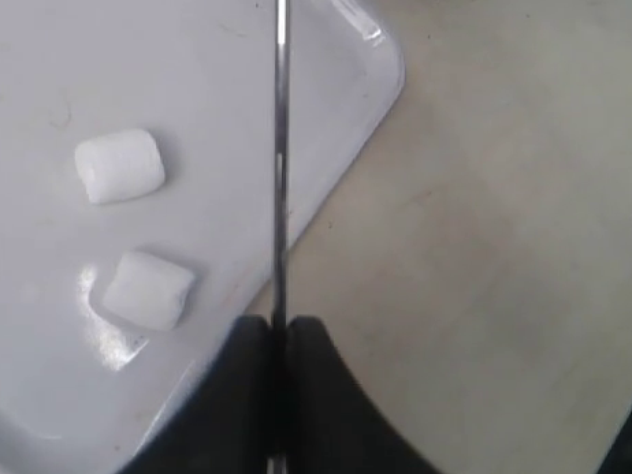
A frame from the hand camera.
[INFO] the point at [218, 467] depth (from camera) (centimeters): 7
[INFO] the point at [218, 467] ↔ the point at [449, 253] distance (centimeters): 26
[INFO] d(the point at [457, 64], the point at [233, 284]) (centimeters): 19
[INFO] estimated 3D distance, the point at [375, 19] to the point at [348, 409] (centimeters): 27
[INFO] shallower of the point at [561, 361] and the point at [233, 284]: point at [233, 284]
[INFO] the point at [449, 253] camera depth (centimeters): 32
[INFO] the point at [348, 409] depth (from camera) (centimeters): 9
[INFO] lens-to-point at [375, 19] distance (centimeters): 33
